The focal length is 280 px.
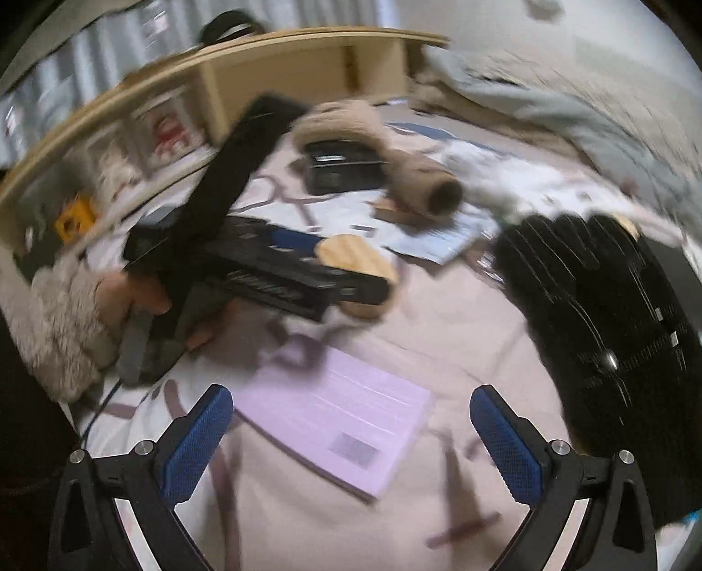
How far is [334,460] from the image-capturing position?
0.391 feet

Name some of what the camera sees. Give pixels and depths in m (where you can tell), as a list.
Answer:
- lilac booklet (340, 417): 0.138 m
- black glove (600, 313)
- wooden shelf (283, 71): 0.756 m

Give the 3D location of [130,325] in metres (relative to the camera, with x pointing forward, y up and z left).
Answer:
(0.143, -0.024, 0.148)

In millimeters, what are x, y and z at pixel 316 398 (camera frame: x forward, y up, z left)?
(147, -63, 19)

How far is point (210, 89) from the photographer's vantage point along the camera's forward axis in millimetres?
478

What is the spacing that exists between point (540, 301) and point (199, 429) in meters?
0.209

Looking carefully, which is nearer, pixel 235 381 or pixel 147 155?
pixel 235 381

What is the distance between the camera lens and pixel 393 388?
0.149m

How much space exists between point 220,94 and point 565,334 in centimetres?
99.1

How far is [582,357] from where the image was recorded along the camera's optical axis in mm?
125

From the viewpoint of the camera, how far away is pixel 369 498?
0.342ft

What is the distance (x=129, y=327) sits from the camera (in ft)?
0.471

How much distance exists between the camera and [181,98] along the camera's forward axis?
0.482 m

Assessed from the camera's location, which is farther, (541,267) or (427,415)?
(541,267)

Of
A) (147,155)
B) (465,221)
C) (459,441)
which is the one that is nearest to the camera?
(459,441)

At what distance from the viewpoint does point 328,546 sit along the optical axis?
8.7 centimetres

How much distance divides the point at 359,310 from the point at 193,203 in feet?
0.413

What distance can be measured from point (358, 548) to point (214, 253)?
153 mm
